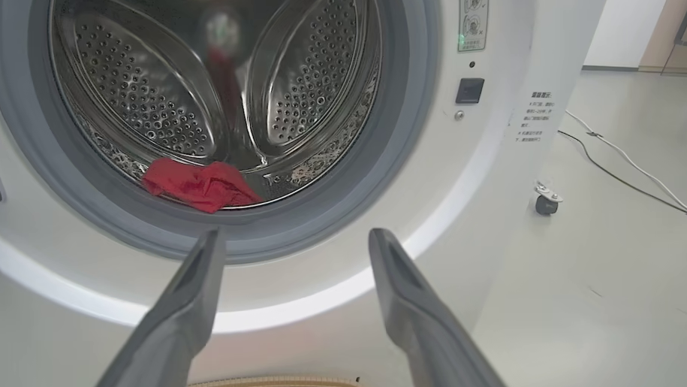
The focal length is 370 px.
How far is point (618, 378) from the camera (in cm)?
55.2
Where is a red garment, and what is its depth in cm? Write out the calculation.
Position in the image: (211, 188)
Edges: (142, 182), (251, 189)
Size in the image = sqrt((251 - 142)^2 + (189 - 182)^2) = 109 px
Real size ≈ 11.0 cm
Distance = focal length * real size / size in the image = 370 * 11.0 / 109 = 37.3 cm
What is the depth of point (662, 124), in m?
1.589
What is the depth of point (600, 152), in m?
1.298
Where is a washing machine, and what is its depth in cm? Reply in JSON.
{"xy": [28, 20], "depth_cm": 21.0}
